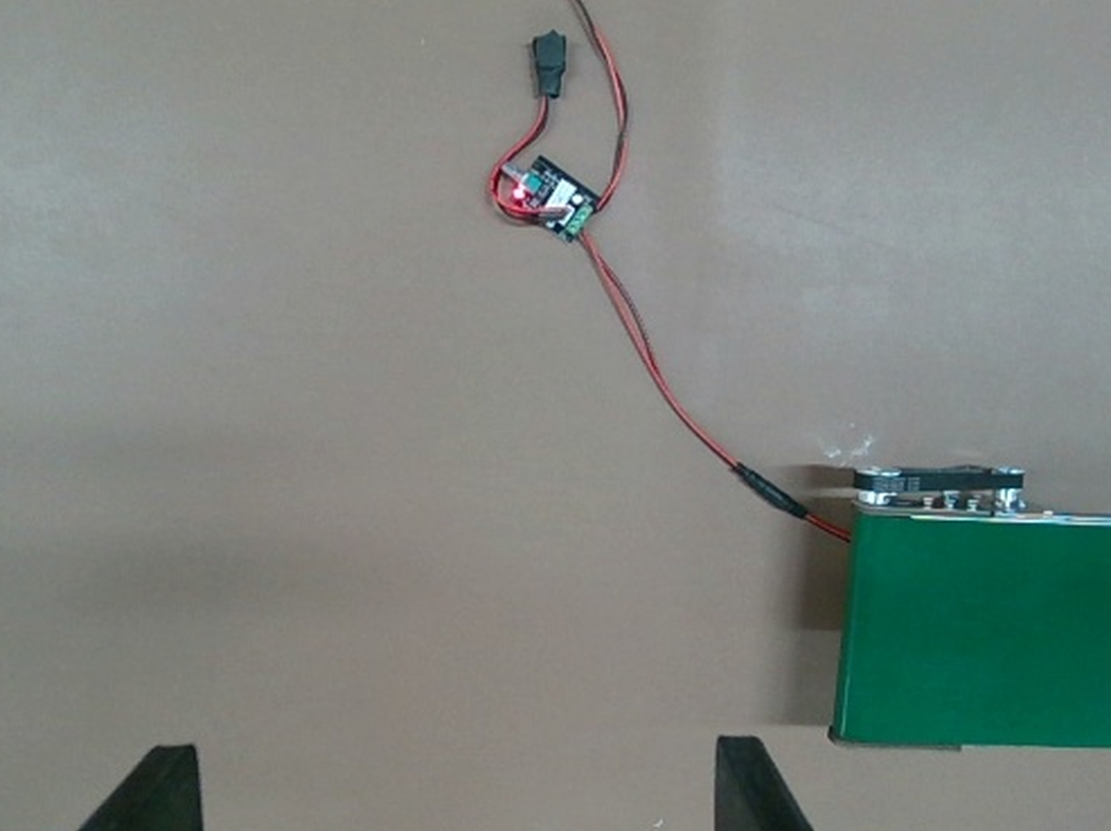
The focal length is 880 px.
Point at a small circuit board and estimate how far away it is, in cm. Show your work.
Pixel: (544, 190)
Opposite edges: (520, 174), (584, 219)
Apparent size = √((584 - 520)² + (219 - 174)²) = 78 px
Physical size ≈ 5.0 cm
Distance from the camera = focal length × physical size / apparent size = 880 × 5.0 / 78 = 56.4 cm
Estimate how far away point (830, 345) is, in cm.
59.0
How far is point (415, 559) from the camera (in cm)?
60.4
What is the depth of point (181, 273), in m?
0.573
